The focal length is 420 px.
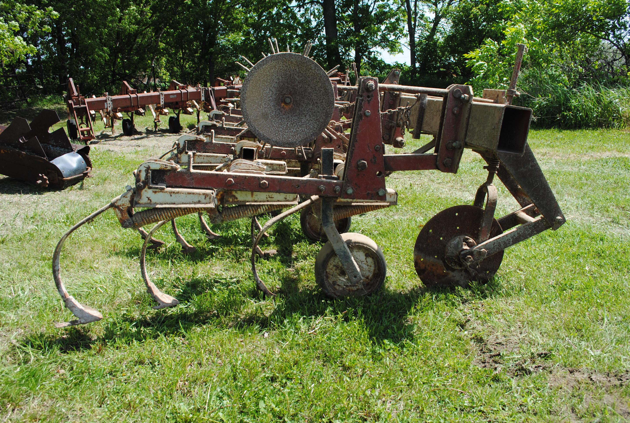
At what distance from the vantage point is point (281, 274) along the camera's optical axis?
4.12m

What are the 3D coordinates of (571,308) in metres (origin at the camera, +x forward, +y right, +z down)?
(3.37, 2.06, 0.78)

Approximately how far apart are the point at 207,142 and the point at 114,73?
20837mm

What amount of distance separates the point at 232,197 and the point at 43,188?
512 centimetres

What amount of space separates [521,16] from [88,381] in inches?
718

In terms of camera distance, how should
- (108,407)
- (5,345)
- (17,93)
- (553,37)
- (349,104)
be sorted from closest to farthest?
(108,407)
(5,345)
(349,104)
(553,37)
(17,93)

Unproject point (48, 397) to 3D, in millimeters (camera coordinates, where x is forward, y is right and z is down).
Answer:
(2512, -1594, 1113)

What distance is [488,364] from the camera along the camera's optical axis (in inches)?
113

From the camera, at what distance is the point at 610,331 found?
307cm

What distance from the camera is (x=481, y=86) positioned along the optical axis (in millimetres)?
15516

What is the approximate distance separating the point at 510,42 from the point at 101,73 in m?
19.0

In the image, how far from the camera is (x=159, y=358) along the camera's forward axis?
2.88 meters

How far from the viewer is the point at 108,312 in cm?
341

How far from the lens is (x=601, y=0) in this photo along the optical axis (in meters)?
13.1

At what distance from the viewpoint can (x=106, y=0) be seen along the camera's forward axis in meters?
19.0

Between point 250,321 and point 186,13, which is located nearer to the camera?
point 250,321

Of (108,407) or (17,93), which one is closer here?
(108,407)

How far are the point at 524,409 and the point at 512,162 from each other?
64.3 inches

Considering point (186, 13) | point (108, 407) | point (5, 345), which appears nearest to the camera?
point (108, 407)

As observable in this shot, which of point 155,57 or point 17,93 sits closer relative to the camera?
point 17,93

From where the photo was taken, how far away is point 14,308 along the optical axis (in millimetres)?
3379

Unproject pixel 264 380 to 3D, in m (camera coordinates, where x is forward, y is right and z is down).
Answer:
(2.69, -0.32, 1.08)

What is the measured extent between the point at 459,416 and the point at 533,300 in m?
1.54
